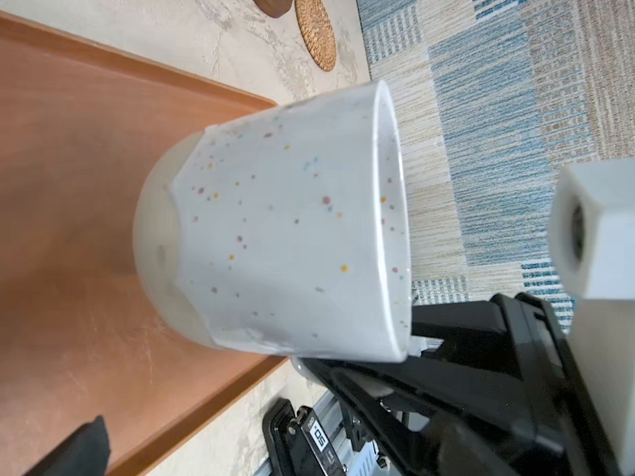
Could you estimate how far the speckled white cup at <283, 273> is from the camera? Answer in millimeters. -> 98 millimeters
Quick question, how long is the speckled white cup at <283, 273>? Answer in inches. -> 4.7 inches
